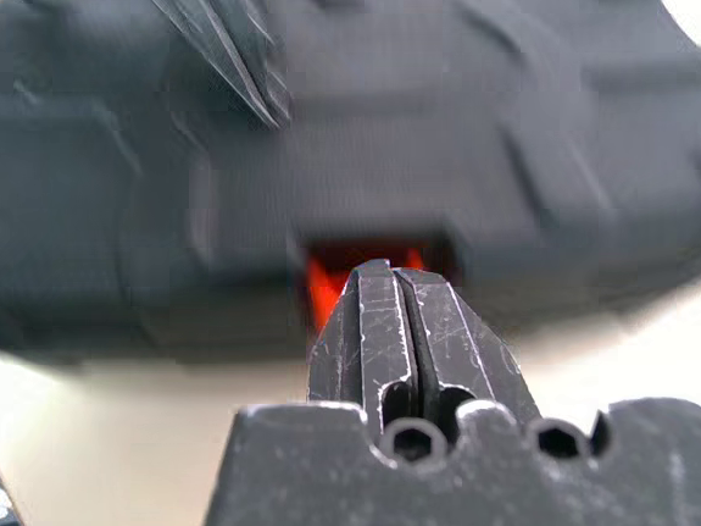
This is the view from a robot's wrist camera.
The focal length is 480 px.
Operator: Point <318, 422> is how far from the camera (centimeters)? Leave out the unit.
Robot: 5.1
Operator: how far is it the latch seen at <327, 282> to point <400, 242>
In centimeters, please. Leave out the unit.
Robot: 2.0
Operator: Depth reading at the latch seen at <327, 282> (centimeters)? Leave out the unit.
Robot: 11.7
